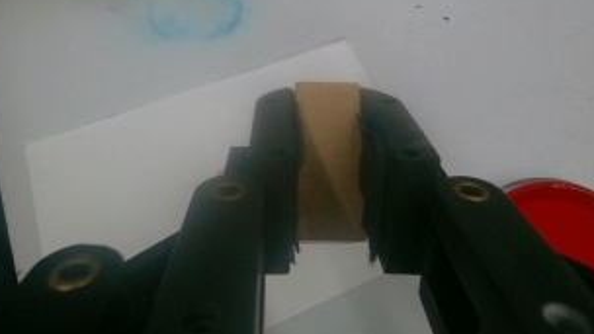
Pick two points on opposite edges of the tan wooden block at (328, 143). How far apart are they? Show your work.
Real size ≈ 3.7 cm
Edges: (327, 82), (332, 238)
Apparent size = √((332 - 327)² + (238 - 82)²) = 156 px
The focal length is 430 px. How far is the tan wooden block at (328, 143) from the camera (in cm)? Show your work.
Distance = focal length × real size / apparent size = 430 × 3.7 / 156 = 10.2 cm
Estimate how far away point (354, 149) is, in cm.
9.8
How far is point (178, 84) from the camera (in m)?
0.198
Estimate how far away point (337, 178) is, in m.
0.096
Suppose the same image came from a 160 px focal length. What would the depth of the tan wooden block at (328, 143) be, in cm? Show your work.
Distance = focal length × real size / apparent size = 160 × 3.7 / 156 = 3.8 cm
